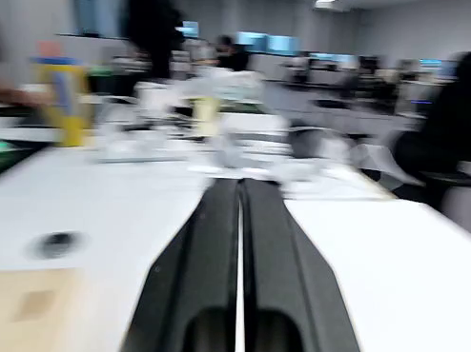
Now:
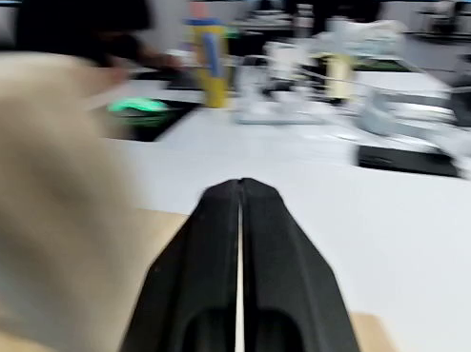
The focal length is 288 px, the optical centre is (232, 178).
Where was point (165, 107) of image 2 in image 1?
[7, 148]
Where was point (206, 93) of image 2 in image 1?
[63, 131]
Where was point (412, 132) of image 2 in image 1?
[253, 164]
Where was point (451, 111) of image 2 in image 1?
[289, 145]
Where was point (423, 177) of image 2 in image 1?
hidden
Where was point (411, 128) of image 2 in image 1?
[252, 161]
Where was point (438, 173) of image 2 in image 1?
hidden
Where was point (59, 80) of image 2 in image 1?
out of view
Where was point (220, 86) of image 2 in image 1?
[77, 124]
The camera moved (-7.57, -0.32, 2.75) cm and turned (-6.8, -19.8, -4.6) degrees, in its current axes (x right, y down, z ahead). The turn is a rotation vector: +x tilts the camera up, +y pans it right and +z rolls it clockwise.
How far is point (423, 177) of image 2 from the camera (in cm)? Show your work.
In image 1: hidden, so can't triangulate
Depth ≈ 46.2 cm
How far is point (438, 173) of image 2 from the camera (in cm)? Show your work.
In image 1: hidden, so can't triangulate
Depth ≈ 46.5 cm
